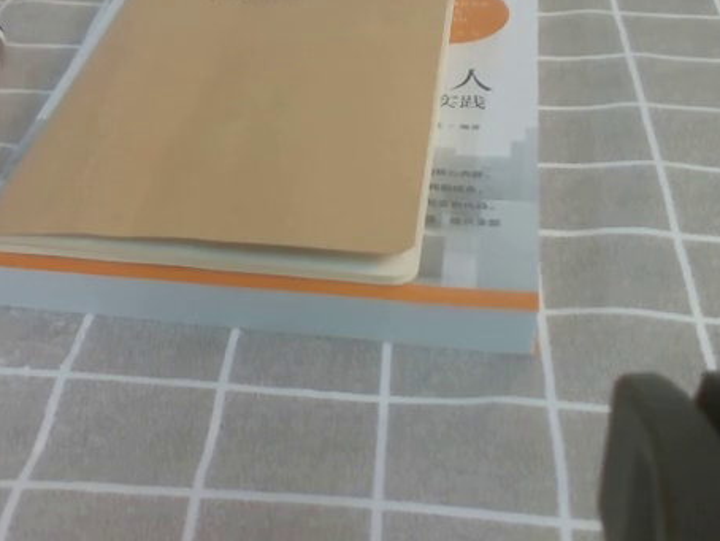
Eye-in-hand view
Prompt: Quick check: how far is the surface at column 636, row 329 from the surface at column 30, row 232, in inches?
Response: 7.5

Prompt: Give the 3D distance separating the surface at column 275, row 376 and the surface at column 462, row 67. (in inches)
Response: 6.3

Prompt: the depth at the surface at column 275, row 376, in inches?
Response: 11.1

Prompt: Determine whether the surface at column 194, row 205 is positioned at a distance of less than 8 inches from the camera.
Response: No.

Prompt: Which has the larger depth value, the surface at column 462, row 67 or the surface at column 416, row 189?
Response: surface at column 462, row 67

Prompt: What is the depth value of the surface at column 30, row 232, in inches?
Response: 11.6

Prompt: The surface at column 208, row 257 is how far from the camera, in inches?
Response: 11.3

